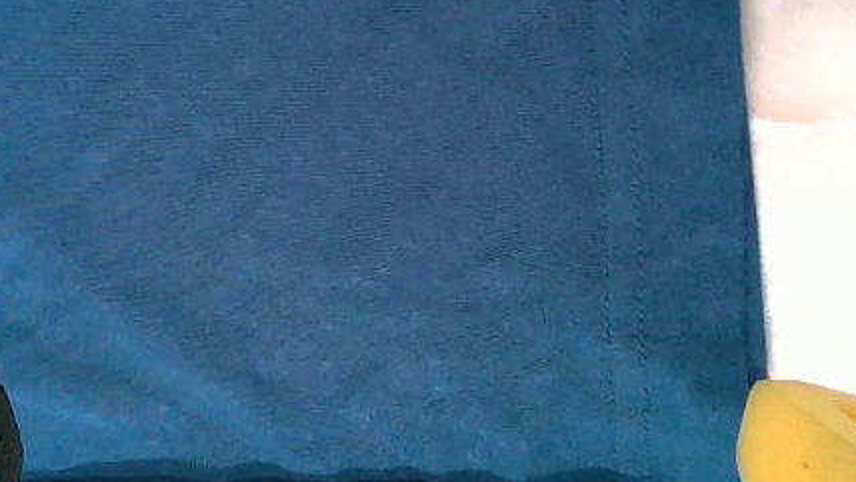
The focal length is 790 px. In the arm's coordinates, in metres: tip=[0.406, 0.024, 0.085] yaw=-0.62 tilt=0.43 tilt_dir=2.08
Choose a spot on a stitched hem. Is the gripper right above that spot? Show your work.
Stitched hem: at (625, 137)
Where the gripper would land: (515, 207)
Error right in the picture ~ 0.020 m
Error up in the picture ~ 0.017 m
Picture right, in the arm's axes = (cos(yaw), sin(yaw)) = (cos(-0.62), sin(-0.62)) = (0.814, -0.581)
Picture up, in the arm's axes = (-sin(yaw), cos(yaw)) = (0.581, 0.814)
Move = error right * picture right + error up * picture up = 0.020 * (0.814, -0.581) + 0.017 * (0.581, 0.814) = (0.026, 0.002) m
Target = tip + move = (0.406, 0.024) + (0.026, 0.002) = (0.432, 0.026) m
Distance to move = sqrt(0.026**2 + 0.002**2) = 0.026 m
Lined up (within 0.02 m)? 0.026 >= 0.02, so no
